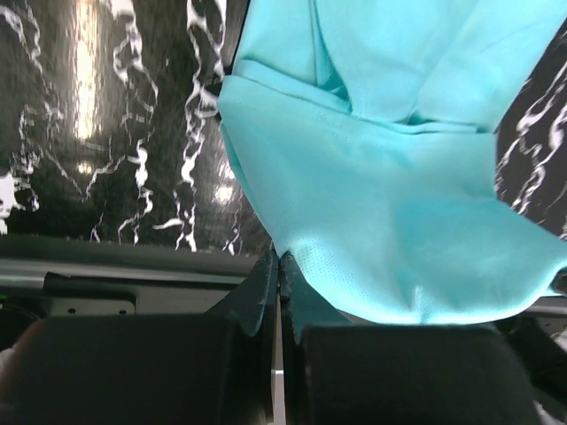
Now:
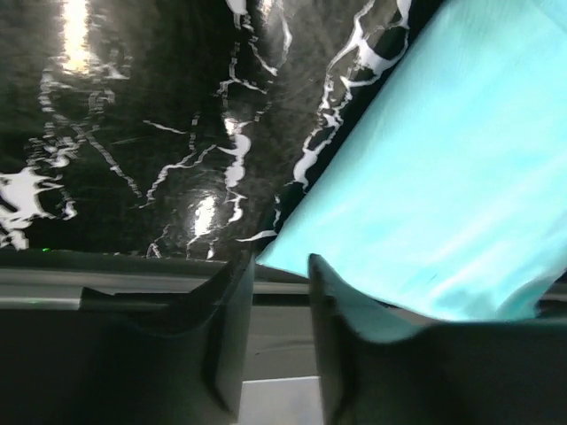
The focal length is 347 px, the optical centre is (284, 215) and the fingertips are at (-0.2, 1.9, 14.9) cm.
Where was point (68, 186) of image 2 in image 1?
[34, 187]
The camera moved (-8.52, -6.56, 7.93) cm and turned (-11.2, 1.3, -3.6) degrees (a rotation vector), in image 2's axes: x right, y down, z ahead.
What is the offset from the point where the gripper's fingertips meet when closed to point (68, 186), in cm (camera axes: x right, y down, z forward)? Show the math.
Same point in image 1: (34, 187)
Lens distortion: small
Corrected for the turn = (34, 187) rotated by (11.2, -1.3, 3.6) degrees = (16, 98)
Disparity in y = 98 - 186 = -88 px
Pixels from centre = 98 - 215 = -117 px
Depth = (focal length * move down - pixels from centre * move ahead) / disparity = (347 * (-6.56) - (-117) * 7.93) / (-88) = (-2276.32 - (-927.81)) / (-88) = -1348.51 / (-88) = 15.3 cm
Right of the camera ~ -9.7 cm
Down from the camera ~ -1.3 cm
From the fingertips = (right, down, depth) - fingertips = (-9.7, -1.3, 15.3) - (-0.2, 1.9, 14.9) = (-9.5, -3.2, 0.4) cm
If I closed now, would that point be between the fingertips? no
